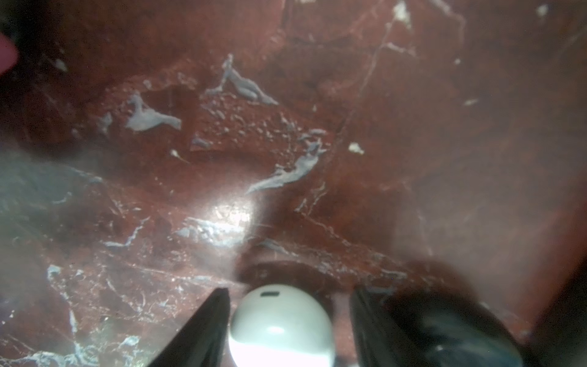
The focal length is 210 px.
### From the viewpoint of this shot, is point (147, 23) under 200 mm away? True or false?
true

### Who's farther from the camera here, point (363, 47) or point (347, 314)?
point (347, 314)

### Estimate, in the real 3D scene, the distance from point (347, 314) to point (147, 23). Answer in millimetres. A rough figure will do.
142

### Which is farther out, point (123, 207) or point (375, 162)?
point (123, 207)

